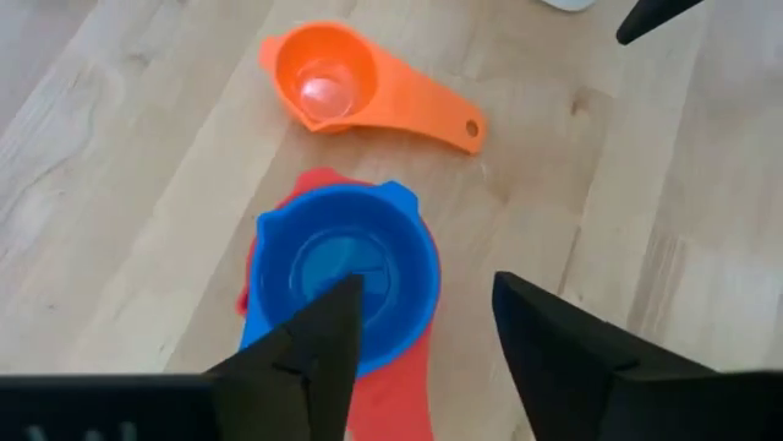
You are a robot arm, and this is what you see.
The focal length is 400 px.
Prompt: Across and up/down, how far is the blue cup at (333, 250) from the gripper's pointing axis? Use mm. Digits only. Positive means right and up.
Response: -40, -21

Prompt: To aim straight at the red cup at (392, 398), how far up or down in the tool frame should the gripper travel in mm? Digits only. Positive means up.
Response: -67

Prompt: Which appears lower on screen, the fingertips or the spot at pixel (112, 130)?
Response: the fingertips

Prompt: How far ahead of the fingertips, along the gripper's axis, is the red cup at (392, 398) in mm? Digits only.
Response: 31

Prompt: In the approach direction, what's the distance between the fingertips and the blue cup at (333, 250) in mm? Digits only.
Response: 77

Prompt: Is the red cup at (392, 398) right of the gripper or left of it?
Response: left

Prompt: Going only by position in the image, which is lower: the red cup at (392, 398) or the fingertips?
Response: the red cup at (392, 398)

